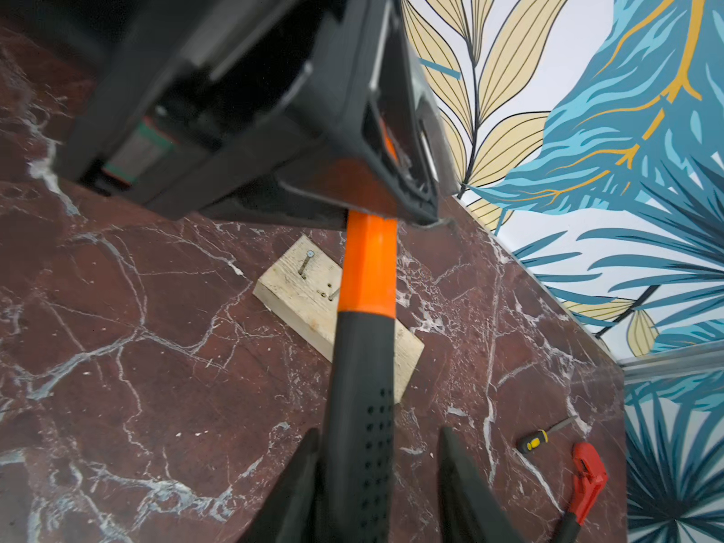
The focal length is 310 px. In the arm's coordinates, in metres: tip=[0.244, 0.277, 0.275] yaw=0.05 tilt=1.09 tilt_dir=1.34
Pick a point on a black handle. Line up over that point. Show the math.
Black handle: pixel (364, 399)
Spot straight below the gripper: (381, 441)
Offset right in the image ~ -0.014 m
Offset up in the image ~ 0.008 m
Image right, in the arm's axes = (cos(yaw), sin(yaw)) = (cos(0.05), sin(0.05)) = (0.999, 0.050)
Image up, in the arm's axes = (-sin(yaw), cos(yaw)) = (-0.050, 0.999)
Move = offset right * image right + offset up * image up = -0.014 * (0.999, 0.050) + 0.008 * (-0.050, 0.999) = (-0.014, 0.007) m
Target = tip + move = (0.244, 0.277) + (-0.014, 0.007) = (0.230, 0.284) m
Length of the move = sqrt((-0.014)**2 + 0.007**2) = 0.016 m
Lined up already (within 0.02 m)? 0.016 < 0.02, so yes
